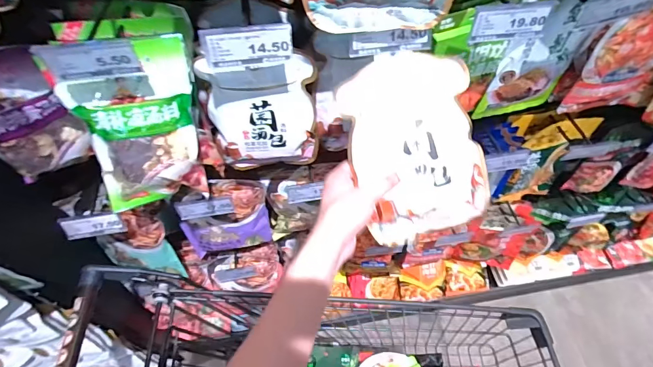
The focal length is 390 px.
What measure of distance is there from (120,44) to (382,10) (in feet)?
0.934

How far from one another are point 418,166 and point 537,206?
2.867 ft

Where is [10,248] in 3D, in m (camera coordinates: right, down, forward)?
(-0.513, 0.105, 0.627)

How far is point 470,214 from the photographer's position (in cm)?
49.7

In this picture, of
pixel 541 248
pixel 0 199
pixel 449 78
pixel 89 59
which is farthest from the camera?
pixel 541 248

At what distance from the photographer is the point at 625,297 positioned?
1544mm

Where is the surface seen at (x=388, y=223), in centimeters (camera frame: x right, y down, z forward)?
(7.8, 5.0, 48.7)

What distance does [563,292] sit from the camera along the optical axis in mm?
1550

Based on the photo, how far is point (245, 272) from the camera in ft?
3.276

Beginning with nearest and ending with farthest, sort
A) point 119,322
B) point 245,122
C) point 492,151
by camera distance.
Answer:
point 245,122, point 492,151, point 119,322

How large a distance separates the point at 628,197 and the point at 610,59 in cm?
67.4

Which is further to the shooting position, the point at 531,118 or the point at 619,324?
the point at 619,324

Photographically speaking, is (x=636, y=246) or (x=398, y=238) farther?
(x=636, y=246)

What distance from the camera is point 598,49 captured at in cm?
64.2

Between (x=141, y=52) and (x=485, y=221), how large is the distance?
100.3cm

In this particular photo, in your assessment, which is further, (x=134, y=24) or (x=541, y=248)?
(x=541, y=248)

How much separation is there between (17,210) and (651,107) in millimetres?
1176

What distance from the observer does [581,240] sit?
1.255 metres

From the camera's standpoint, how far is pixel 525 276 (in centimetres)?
133.4

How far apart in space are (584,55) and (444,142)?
410mm

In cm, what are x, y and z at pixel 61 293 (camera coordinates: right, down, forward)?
(-50.2, 20.8, 73.3)

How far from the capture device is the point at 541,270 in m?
1.349

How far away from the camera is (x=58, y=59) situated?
40.0cm
